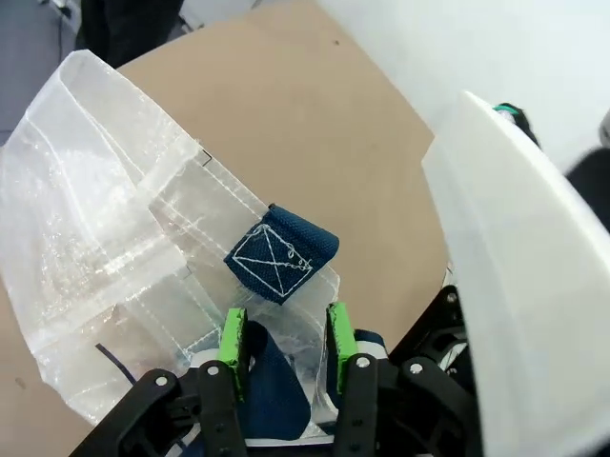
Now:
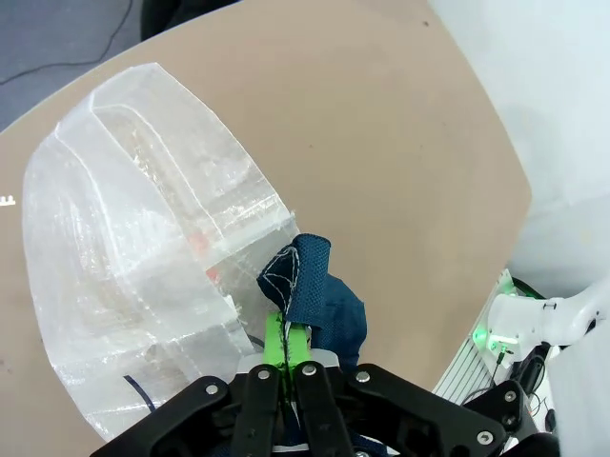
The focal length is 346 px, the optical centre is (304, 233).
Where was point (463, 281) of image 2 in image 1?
[413, 272]
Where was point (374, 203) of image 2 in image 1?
[308, 214]
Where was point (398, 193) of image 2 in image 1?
[330, 201]
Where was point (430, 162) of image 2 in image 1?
[355, 168]
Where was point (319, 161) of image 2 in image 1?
[249, 184]
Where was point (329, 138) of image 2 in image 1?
[255, 162]
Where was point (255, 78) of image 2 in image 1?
[179, 118]
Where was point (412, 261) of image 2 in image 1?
[357, 261]
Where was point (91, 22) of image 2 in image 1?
[21, 97]
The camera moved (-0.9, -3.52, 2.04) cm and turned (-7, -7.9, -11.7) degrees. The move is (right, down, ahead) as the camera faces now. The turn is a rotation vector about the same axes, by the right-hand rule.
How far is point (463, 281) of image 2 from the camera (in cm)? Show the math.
In image 1: (413, 272)
Lens distortion: too large to triangulate
Estimated depth ≈ 51.4 cm
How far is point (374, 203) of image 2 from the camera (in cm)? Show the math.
In image 1: (308, 214)
Lens distortion: small
Corrected for the turn = (308, 214) rotated by (7, 7.9, 11.7) degrees = (365, 177)
Parallax in y = 177 - 203 = -26 px
Pixels from centre = 177 - 233 = -56 px
Depth = (focal length * move down - pixels from centre * move ahead) / parallax = (346 * (-3.52) - (-56) * 2.04) / (-26) = (-1217.92 - (-114.24)) / (-26) = -1103.68 / (-26) = 42.4 cm
